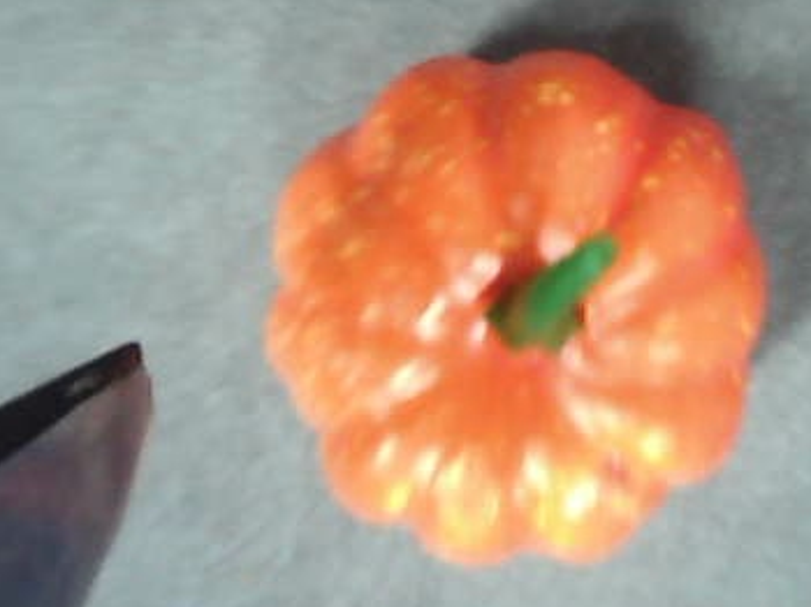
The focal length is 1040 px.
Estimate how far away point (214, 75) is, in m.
0.205
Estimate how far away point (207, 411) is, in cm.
21.5
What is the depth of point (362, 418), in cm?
15.6
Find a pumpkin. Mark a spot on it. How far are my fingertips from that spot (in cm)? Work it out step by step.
Where the fingertips would meet: at (518, 372), depth ≈ 13.4 cm
Pumpkin: at (517, 311), depth ≈ 14.6 cm
Forward = object depth − fingertip depth = 14.6 − 13.4 = 1.2 cm
Right of the fingertips ≈ 0.0 cm
Down from the fingertips ≈ -0.6 cm
Total distance = √(forward² + right² + down²) = √(1.2² + 0.0² + (-0.6)²) = 1.3 cm
